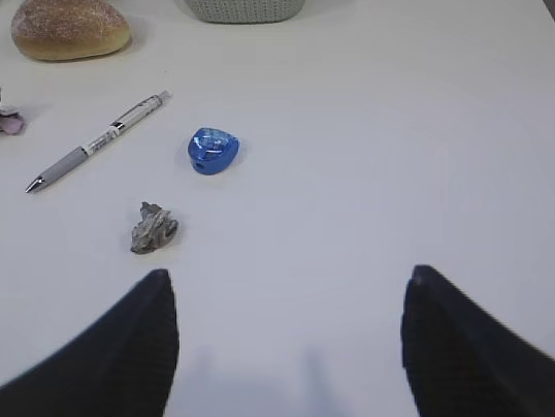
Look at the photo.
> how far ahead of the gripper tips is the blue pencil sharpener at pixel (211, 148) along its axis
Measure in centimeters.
28.8 centimeters
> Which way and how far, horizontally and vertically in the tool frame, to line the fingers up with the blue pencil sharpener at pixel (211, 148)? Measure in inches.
left by 2.2 inches / down by 3.0 inches
